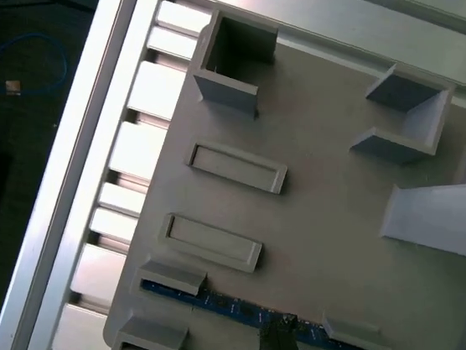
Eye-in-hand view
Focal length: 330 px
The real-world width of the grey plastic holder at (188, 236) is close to 1.9 centimetres.
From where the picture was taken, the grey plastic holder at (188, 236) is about 19.0 centimetres away.
